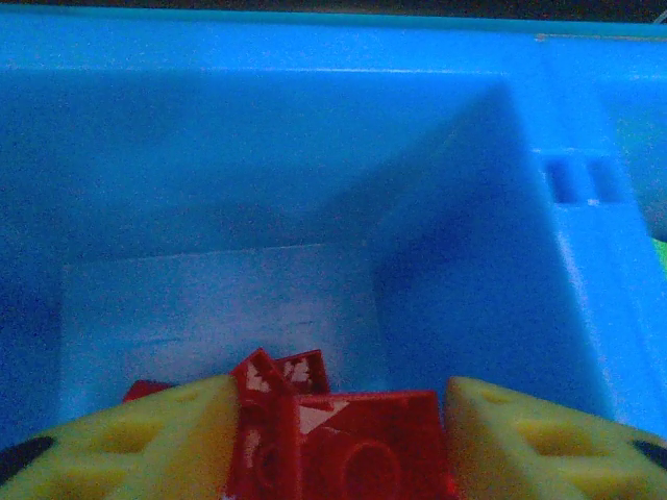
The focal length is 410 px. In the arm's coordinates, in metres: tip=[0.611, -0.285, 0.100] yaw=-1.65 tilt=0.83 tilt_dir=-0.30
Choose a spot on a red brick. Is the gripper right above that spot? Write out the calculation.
Red brick: at (360, 448)
Going straight down, the gripper lands at: (338, 398)
Offset right in the image ≈ 0.003 m
Offset up in the image ≈ -0.010 m
Image right, in the arm's axes = (cos(yaw), sin(yaw)) = (cos(-1.65), sin(-1.65)) = (-0.079, -0.997)
Image up, in the arm's axes = (-sin(yaw), cos(yaw)) = (0.997, -0.079)
Move = offset right · image right + offset up · image up = 0.003 · (-0.079, -0.997) + (-0.010) · (0.997, -0.079) = (-0.010, -0.002) m
New position = tip + move = (0.611, -0.285) + (-0.010, -0.002) = (0.601, -0.287) m
Length of the move = √((-0.010)² + (-0.002)²) = 0.010 m
Lined up (within 0.02 m)? 0.010 < 0.02, so yes
